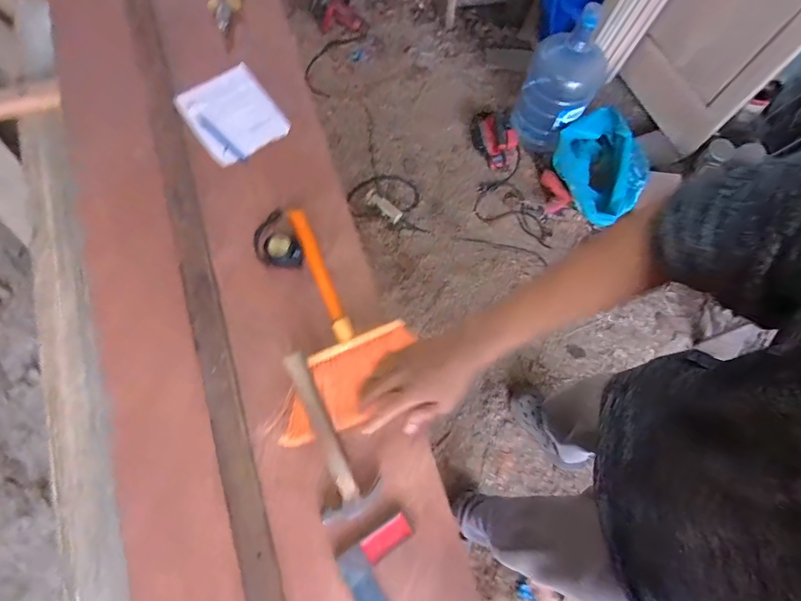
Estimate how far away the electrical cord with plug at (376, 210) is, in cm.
169.7
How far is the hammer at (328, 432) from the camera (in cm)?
64.8
